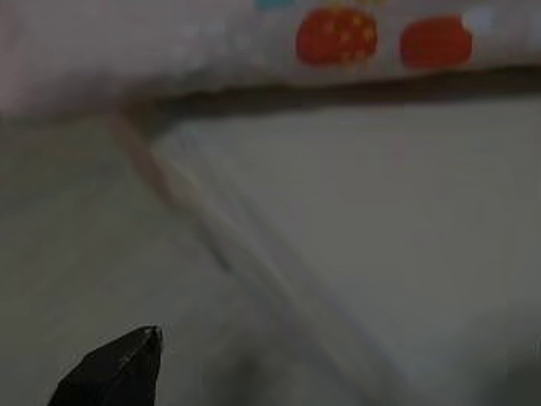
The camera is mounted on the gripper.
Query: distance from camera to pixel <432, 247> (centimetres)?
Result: 30.2 cm.
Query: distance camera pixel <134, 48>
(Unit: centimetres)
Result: 33.0 cm.
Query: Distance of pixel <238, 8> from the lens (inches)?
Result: 12.1 in.
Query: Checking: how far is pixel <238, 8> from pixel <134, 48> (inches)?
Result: 2.3 in.
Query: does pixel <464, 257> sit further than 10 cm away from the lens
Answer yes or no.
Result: Yes.
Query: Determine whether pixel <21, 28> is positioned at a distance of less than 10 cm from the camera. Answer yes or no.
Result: No.
